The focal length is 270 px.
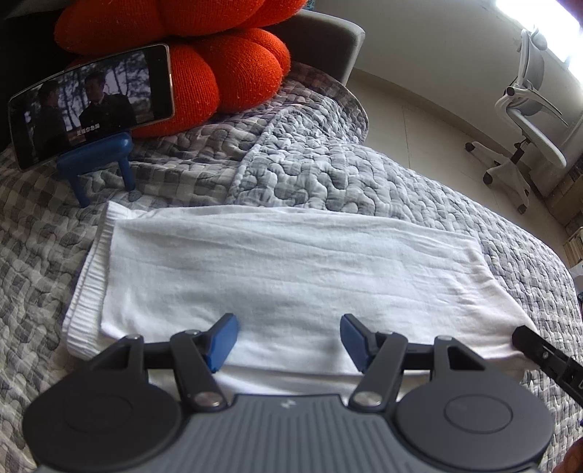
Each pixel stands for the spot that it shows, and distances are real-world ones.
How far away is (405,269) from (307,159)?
0.14 meters

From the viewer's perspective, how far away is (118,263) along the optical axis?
16.6cm

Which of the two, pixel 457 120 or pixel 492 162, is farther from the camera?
pixel 457 120

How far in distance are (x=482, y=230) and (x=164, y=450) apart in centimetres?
37.4

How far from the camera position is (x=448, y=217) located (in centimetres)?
27.7

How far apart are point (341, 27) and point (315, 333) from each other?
504mm

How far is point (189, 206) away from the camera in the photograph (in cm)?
22.5

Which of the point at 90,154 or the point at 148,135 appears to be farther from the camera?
the point at 148,135

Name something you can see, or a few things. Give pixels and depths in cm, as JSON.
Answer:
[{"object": "grey checked quilt", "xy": [364, 182], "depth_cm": 25.1}, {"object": "ribbed hem", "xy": [86, 287], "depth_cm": 15.3}, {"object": "phone", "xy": [91, 106], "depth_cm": 16.2}]

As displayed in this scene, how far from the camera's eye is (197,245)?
179 mm

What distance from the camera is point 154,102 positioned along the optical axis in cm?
19.3

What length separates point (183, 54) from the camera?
0.23 meters

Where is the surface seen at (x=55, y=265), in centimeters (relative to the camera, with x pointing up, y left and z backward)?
(-0.8, 20.0, -17.3)

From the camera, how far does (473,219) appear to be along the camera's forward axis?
11.42 inches

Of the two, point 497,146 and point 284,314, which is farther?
point 497,146

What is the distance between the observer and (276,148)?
275 millimetres

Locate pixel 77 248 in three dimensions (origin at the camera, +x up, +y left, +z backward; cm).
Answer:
(0.7, 18.2, -18.6)

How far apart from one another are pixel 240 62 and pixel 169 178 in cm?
16.8
